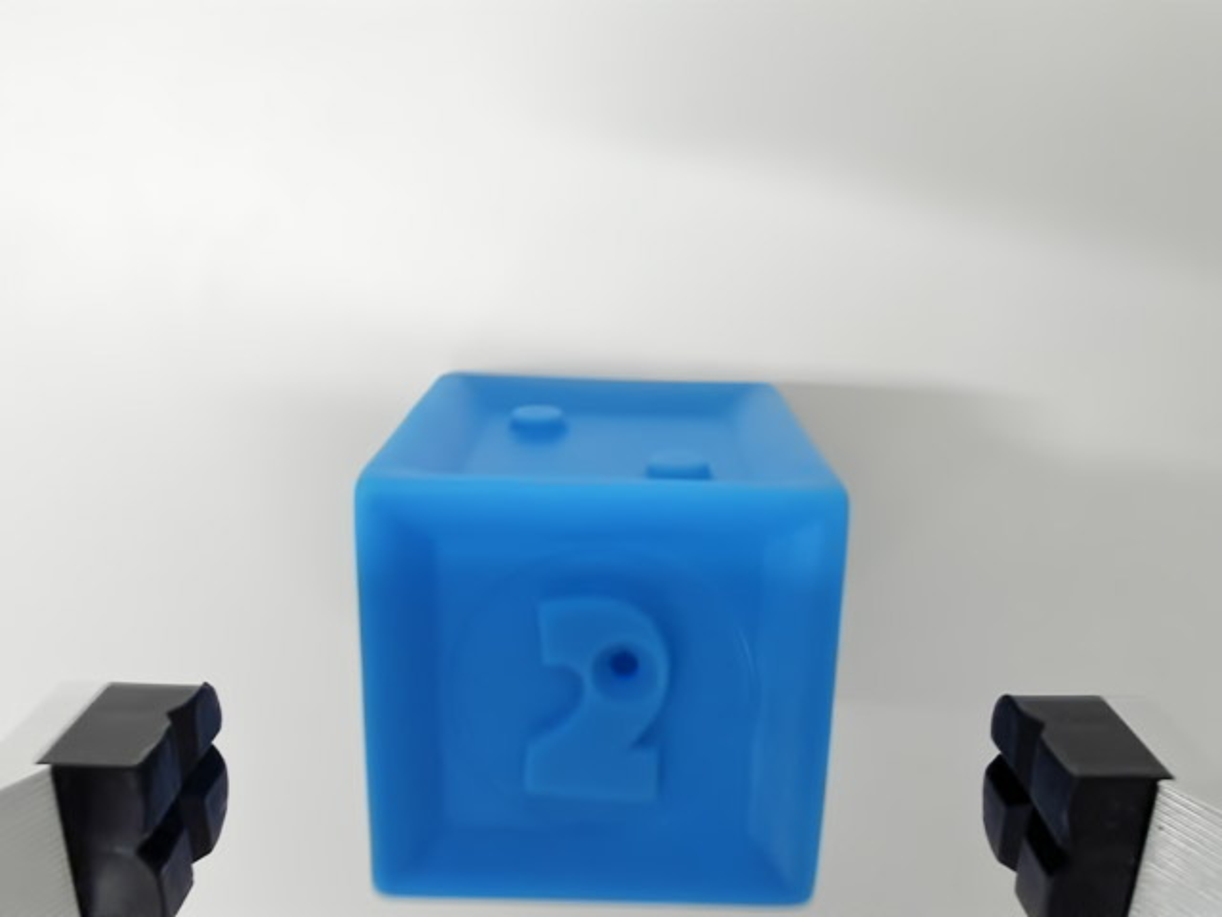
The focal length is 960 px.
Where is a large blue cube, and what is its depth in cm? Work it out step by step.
Pixel: (604, 562)
Opposite edges: (363, 632), (835, 645)
Size in pixels = √((835 − 363)² + (645 − 632)²) = 472 px
Real size ≈ 5.3 cm
Depth = focal length × real size ÷ size in pixels = 960 × 5.3 ÷ 472 = 10.8 cm
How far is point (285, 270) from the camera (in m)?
0.15
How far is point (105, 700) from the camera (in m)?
0.10
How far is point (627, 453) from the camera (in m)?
0.12
